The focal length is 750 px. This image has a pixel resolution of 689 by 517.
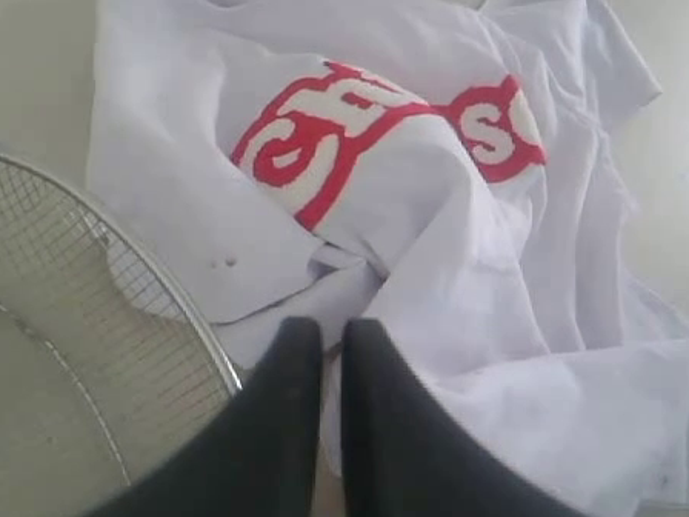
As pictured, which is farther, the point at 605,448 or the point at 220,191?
the point at 605,448

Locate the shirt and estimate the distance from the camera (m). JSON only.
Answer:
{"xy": [446, 225], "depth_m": 0.398}

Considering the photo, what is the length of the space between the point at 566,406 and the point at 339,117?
0.737 feet

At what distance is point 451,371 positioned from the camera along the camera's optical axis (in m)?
0.451

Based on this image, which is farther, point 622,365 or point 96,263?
point 622,365

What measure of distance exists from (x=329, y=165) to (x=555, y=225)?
0.640 ft

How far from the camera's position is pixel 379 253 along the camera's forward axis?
404 mm

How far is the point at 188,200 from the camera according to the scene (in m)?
0.383

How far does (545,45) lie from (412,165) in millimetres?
256

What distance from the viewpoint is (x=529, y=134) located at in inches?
20.55

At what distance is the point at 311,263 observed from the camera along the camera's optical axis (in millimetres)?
395

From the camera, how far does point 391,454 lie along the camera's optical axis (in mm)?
78

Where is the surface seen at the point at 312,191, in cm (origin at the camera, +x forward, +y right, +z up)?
(40.0, -1.7, 3.6)

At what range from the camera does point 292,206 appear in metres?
0.398

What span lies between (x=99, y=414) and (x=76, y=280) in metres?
0.069

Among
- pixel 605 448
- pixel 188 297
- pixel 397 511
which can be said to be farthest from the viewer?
pixel 605 448

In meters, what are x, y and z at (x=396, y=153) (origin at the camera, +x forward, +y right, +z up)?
(0.396, 0.027, 0.056)

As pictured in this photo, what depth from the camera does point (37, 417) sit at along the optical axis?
1.190 feet
